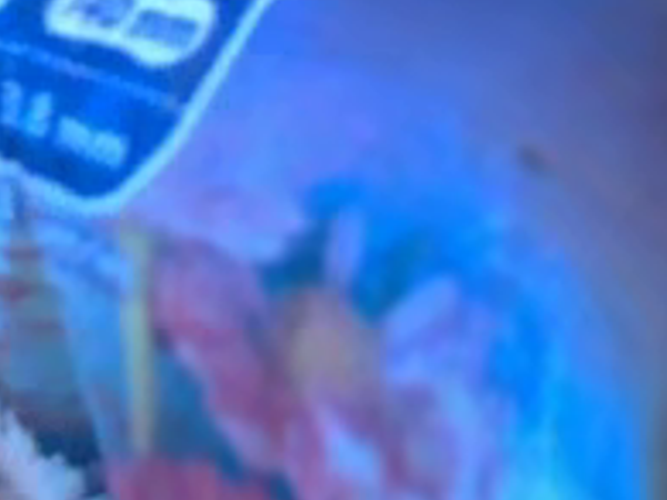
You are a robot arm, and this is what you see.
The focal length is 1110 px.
How far back from the lens is the spot at (289, 337)? Round it.
6 centimeters
depth of the spot at (70, 464)
Round it.
7 centimeters
how far between the spot at (11, 275) and the spot at (289, 303)
Round it.
2 centimeters
Estimate how far from the lens the spot at (193, 272) is. Round it.
7 centimeters
Depth of the spot at (80, 248) from the viewer? Round it.
7 centimeters
